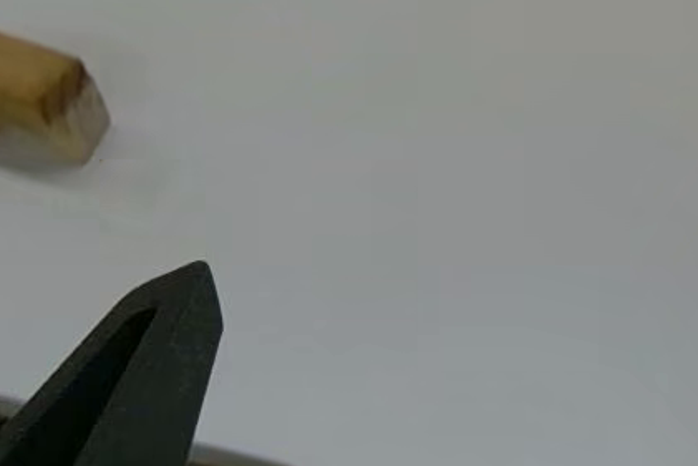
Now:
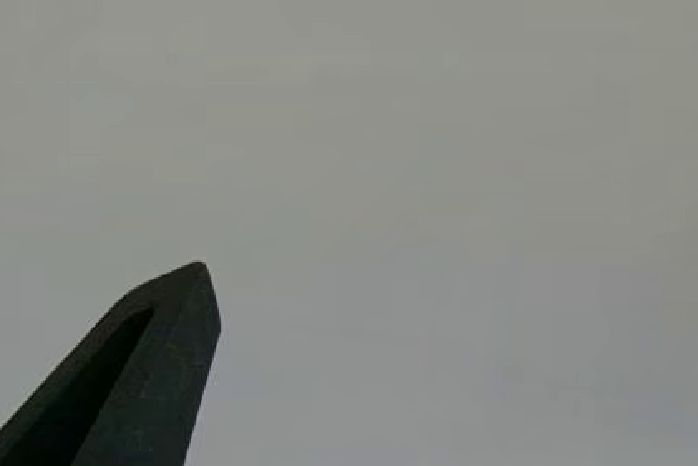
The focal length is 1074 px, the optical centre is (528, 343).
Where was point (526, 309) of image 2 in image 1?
out of view
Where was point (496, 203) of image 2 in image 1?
out of view
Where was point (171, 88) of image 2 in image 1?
out of view
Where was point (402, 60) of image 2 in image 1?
out of view
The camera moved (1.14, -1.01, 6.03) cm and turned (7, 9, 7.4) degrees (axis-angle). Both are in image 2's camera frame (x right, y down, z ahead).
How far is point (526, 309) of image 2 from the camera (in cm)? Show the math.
Same point in image 1: out of view, so can't triangulate
Depth ~ 39.3 cm
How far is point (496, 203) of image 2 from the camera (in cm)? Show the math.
Same point in image 1: out of view, so can't triangulate
Depth ~ 43.6 cm
